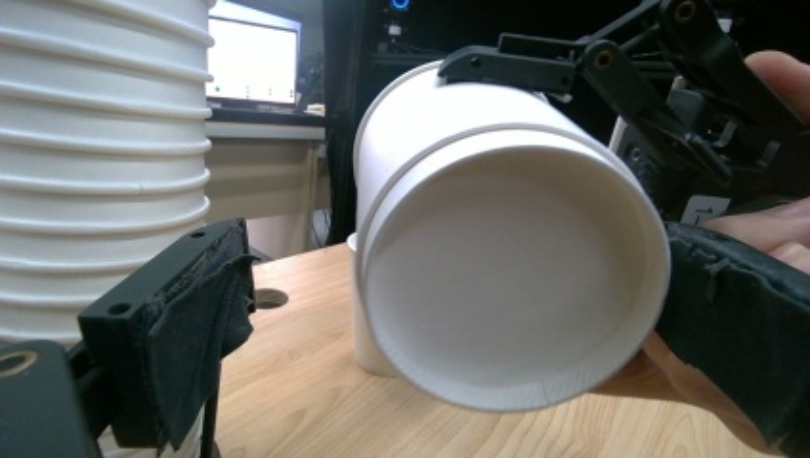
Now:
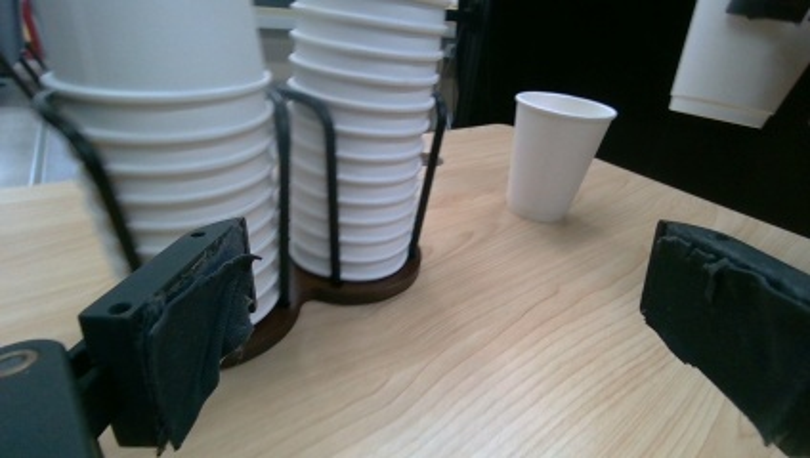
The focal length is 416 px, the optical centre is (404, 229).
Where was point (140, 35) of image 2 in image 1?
out of view
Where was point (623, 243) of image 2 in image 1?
hidden
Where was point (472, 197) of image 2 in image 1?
[314, 350]
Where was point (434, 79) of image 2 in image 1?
hidden
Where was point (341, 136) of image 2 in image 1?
hidden
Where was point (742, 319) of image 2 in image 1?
on the gripper
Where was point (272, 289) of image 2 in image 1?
out of view
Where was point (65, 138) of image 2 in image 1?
out of view
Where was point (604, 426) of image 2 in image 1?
out of view
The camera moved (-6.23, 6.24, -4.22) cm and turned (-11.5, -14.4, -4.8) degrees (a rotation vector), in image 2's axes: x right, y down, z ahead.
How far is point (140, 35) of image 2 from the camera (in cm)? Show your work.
Same point in image 1: out of view, so can't triangulate
Depth by eye ≈ 14.5 cm
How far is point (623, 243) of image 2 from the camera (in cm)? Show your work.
Same point in image 1: hidden, so can't triangulate
Depth by eye ≈ 38.9 cm
